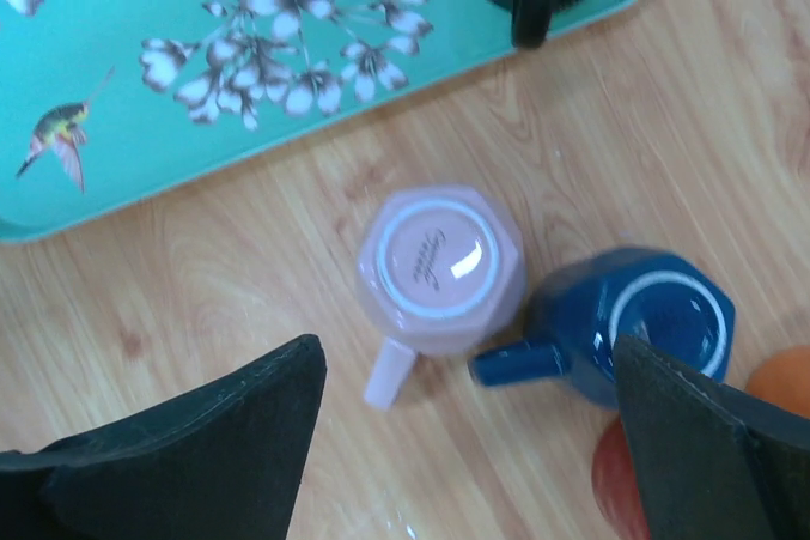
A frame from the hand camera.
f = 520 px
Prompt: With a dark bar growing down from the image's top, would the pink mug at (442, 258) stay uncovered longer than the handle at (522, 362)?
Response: no

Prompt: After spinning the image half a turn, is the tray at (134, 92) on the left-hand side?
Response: no

